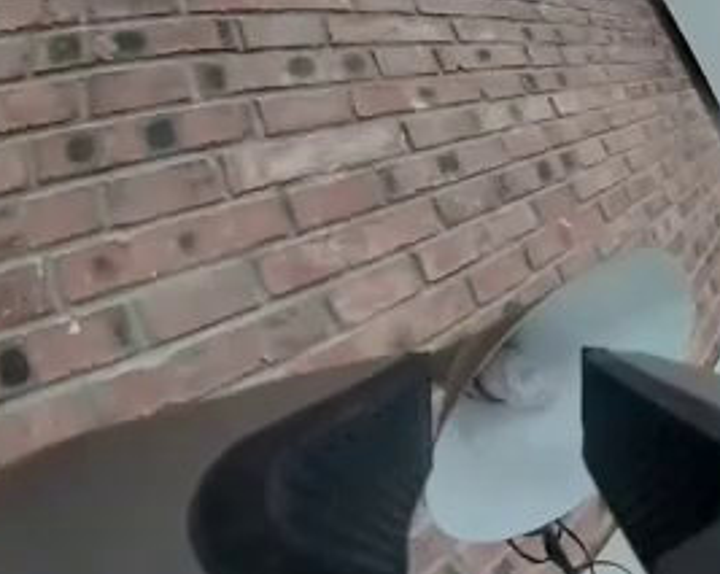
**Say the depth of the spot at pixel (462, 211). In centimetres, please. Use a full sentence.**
Looking through the camera, the spot at pixel (462, 211) is about 55.3 cm away.

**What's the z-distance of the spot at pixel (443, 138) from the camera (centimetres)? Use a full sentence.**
In camera coordinates, the spot at pixel (443, 138) has a depth of 55.6 cm.

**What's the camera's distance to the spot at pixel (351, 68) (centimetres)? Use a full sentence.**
The estimated depth of the spot at pixel (351, 68) from the camera is 51.1 cm.

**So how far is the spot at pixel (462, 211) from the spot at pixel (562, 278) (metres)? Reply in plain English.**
Straight-line distance, the spot at pixel (462, 211) to the spot at pixel (562, 278): 0.214 m.

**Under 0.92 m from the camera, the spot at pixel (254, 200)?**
yes

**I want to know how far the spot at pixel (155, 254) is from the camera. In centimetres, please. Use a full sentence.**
Seen from the camera, the spot at pixel (155, 254) lies at a depth of 41.3 cm.

